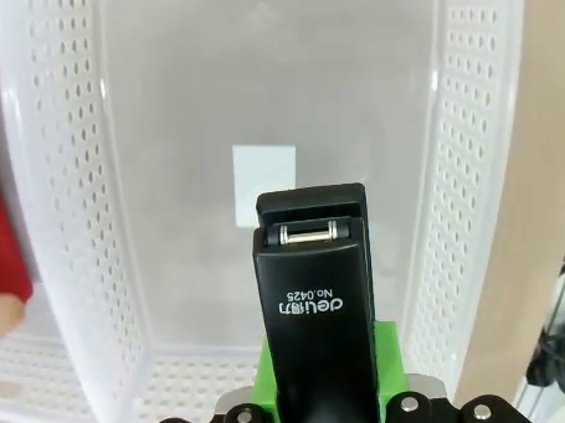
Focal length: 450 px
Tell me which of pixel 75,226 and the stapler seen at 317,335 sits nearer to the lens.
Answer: The stapler seen at 317,335.
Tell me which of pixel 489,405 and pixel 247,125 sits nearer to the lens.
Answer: Pixel 489,405.
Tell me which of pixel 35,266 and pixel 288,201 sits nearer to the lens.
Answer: Pixel 288,201.
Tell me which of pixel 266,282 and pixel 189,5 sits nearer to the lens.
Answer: Pixel 266,282.
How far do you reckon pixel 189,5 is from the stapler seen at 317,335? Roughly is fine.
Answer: 187 millimetres.
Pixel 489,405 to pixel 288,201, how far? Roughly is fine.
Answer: 73 millimetres.
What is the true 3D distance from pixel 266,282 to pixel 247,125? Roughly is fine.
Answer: 154 millimetres.
